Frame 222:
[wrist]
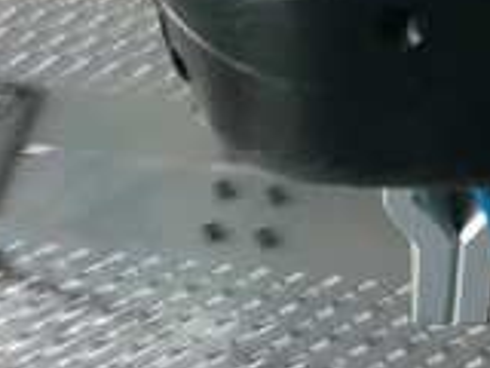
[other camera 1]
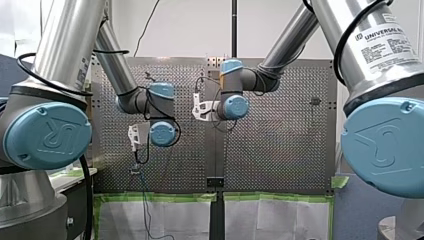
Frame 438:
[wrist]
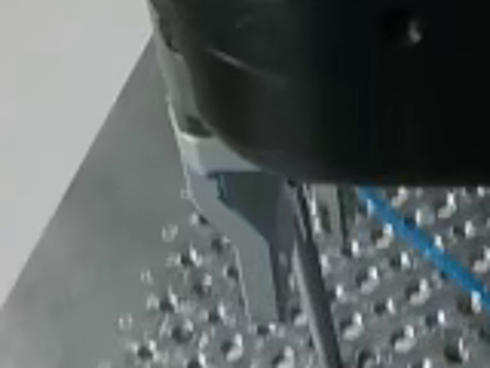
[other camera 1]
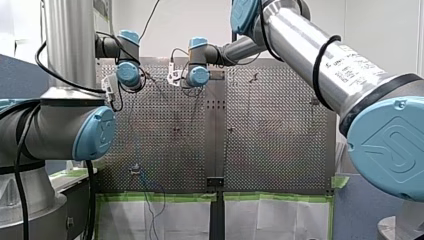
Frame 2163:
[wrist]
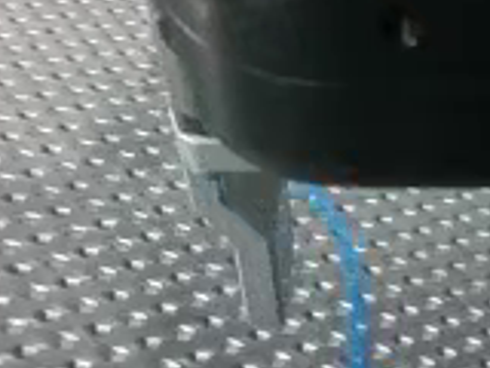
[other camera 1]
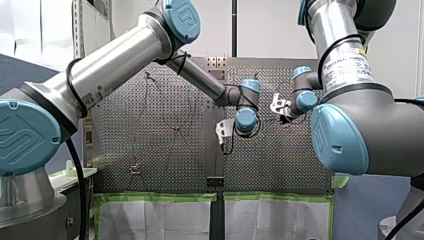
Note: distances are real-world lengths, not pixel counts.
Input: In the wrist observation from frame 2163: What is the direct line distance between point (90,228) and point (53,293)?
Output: 43 millimetres
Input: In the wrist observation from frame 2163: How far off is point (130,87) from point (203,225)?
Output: 111 millimetres
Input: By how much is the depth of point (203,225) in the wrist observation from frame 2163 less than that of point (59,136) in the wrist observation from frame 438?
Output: 905 millimetres
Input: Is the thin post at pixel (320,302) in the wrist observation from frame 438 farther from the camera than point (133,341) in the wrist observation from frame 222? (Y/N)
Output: N
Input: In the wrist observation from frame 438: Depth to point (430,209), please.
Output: 366 millimetres
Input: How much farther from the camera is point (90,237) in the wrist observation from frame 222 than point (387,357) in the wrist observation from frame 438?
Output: 206 millimetres
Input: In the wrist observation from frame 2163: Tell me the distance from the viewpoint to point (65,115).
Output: 482 millimetres
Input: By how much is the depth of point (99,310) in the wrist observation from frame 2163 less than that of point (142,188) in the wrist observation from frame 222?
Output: 175 millimetres
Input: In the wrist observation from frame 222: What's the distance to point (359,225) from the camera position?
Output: 520 millimetres
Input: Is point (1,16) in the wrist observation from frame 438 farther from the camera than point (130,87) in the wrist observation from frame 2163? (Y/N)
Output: Y
